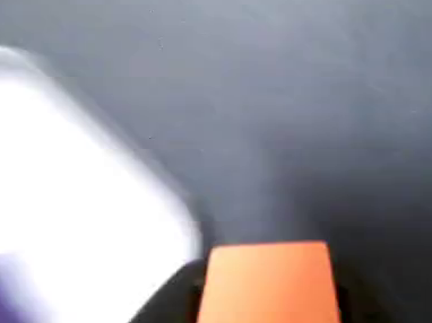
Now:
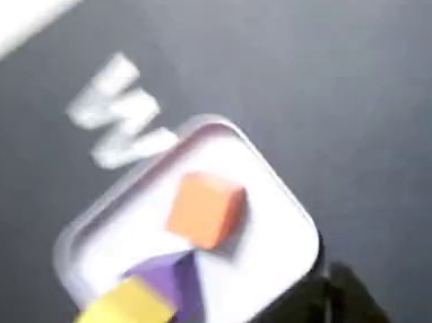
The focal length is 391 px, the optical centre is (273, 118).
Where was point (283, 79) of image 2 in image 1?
out of view
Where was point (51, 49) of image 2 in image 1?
out of view
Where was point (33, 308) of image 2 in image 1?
out of view
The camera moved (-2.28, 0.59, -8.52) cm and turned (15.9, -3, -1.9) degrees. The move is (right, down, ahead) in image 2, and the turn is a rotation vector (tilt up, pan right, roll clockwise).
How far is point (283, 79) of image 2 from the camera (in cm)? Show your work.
In image 1: out of view, so can't triangulate
Depth ≈ 20.4 cm
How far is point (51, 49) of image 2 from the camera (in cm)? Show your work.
In image 1: out of view, so can't triangulate
Depth ≈ 22.1 cm
